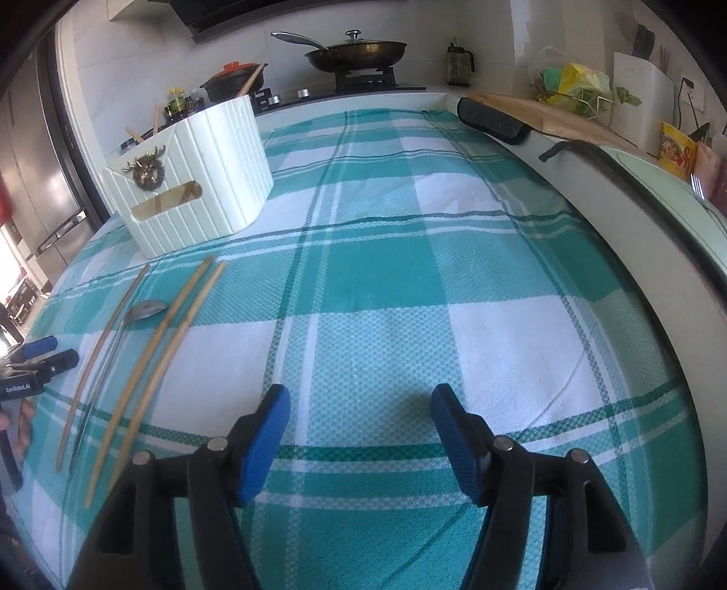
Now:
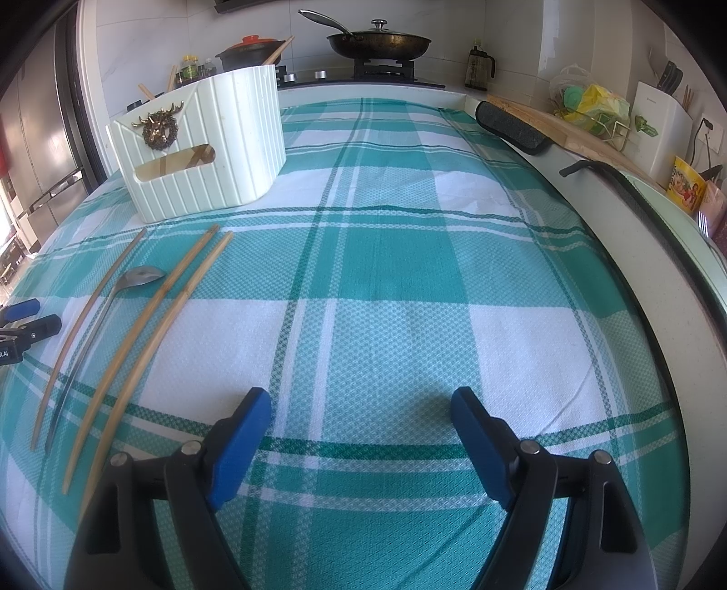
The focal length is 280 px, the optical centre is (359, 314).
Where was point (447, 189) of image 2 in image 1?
[427, 193]
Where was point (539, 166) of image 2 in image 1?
[521, 154]
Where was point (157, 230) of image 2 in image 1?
[159, 264]
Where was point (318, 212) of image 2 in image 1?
[303, 232]
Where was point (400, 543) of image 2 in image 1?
[384, 540]
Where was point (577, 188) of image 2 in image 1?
[559, 170]
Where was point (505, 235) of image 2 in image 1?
[486, 230]
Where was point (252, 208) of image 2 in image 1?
[243, 235]
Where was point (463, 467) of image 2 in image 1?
[445, 465]
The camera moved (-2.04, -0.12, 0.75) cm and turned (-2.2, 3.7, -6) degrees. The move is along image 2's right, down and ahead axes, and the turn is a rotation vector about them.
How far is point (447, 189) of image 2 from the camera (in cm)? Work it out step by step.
Same point in image 1: (427, 193)
Lens distortion: too large to triangulate
Estimated depth ≈ 23.0 cm
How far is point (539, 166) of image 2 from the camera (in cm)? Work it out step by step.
Same point in image 1: (521, 154)
Lens distortion: too large to triangulate
Estimated depth ≈ 25.9 cm
